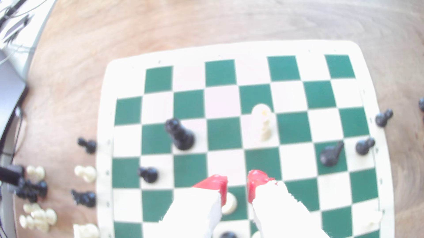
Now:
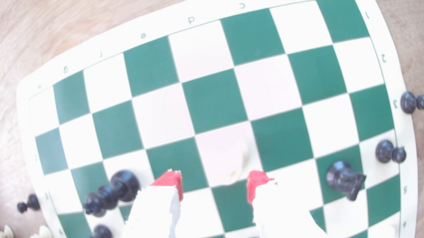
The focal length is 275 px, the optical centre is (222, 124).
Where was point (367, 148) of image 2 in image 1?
[349, 143]
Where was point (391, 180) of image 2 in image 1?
[369, 171]
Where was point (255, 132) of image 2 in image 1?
[277, 120]
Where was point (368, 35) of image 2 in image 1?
[354, 77]
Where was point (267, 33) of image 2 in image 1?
[292, 68]
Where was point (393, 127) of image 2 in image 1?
[368, 134]
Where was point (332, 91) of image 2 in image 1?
[327, 105]
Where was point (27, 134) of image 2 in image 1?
[108, 96]
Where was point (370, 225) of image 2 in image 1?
[353, 202]
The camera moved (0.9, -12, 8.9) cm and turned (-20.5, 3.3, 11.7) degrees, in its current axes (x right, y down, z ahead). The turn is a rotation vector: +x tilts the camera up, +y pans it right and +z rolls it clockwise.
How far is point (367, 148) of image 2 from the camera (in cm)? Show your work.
Match in image 1: (349, 143)
Lens distortion: too large to triangulate
Depth ≈ 17.6 cm
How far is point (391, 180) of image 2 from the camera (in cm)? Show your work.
Match in image 1: (369, 171)
Lens distortion: too large to triangulate
Depth ≈ 17.5 cm
